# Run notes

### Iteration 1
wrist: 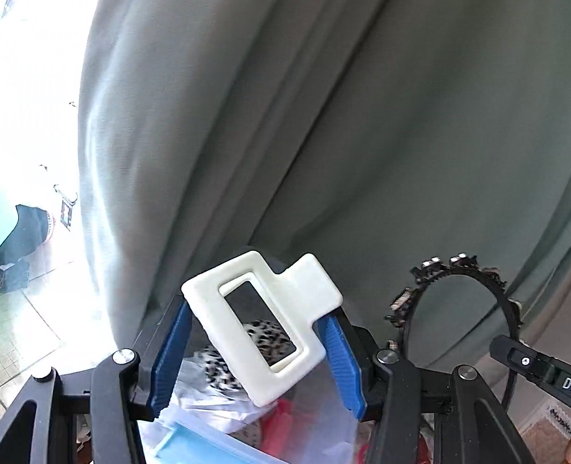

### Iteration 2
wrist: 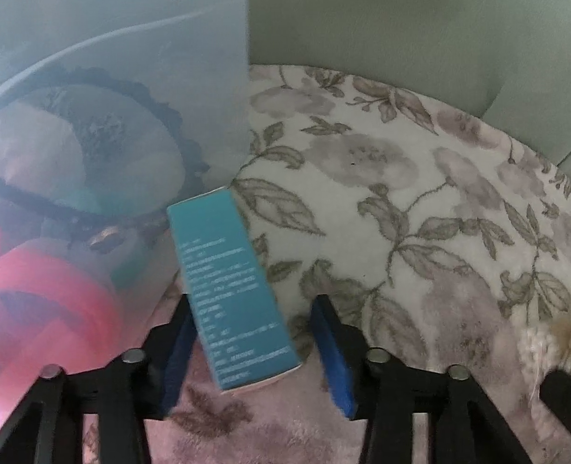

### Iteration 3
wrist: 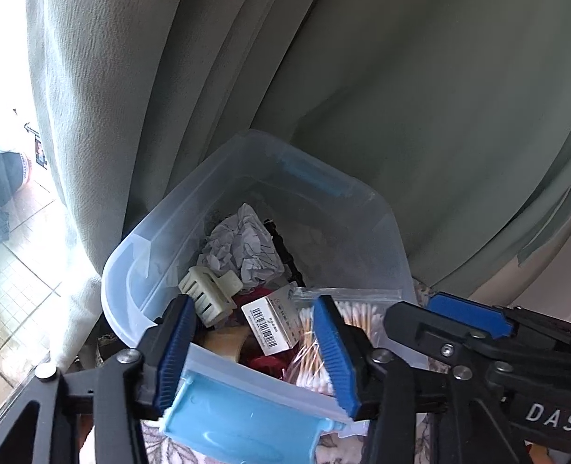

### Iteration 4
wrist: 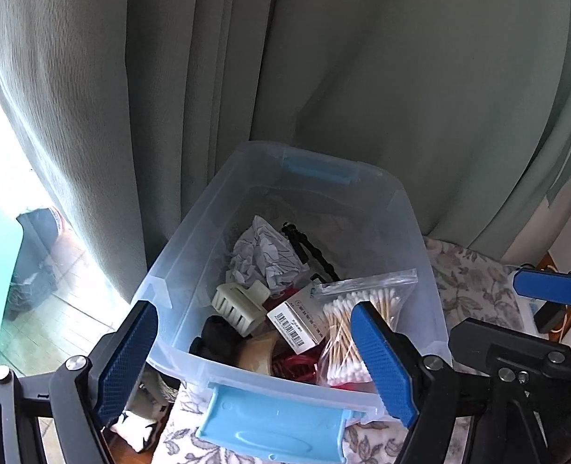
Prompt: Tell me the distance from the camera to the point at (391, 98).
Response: Approx. 297 mm.

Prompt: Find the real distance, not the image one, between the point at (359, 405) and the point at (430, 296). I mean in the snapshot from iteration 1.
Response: Approx. 486 mm.

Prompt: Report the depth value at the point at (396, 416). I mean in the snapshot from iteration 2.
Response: Approx. 56 mm.

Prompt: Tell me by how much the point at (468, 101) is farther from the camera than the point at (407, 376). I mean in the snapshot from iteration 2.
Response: Approx. 90 mm.

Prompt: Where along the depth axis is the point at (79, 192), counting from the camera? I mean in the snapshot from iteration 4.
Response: Approx. 123 mm.

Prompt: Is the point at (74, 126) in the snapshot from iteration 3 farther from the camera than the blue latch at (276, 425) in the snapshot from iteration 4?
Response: No.

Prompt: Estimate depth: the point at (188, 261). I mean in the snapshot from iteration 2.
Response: Approx. 95 mm.

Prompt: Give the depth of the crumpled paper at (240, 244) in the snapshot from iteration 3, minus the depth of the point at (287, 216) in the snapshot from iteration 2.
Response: 126 mm.

